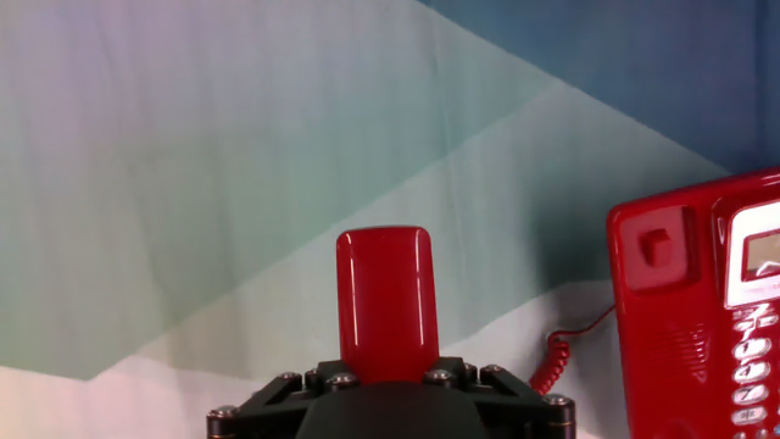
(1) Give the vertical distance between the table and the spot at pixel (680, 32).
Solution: 0.0 cm.
